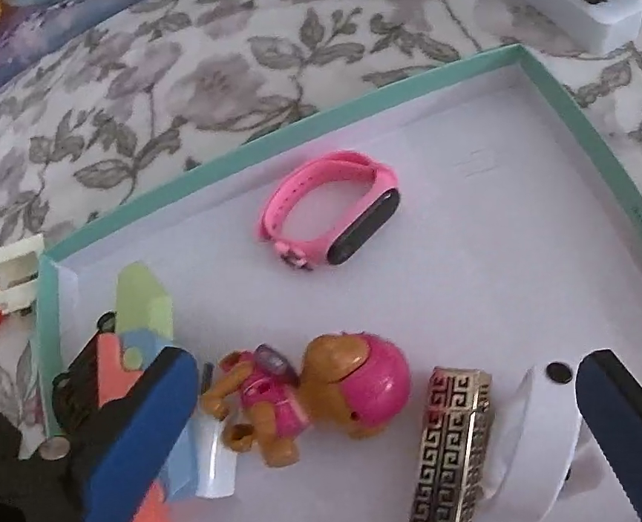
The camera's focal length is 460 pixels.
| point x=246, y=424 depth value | 18 centimeters |
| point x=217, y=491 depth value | 17 centimeters |
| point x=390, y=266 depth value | 20 centimeters |
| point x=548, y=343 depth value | 17 centimeters |
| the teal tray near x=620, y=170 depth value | 16 centimeters |
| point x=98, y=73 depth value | 33 centimeters |
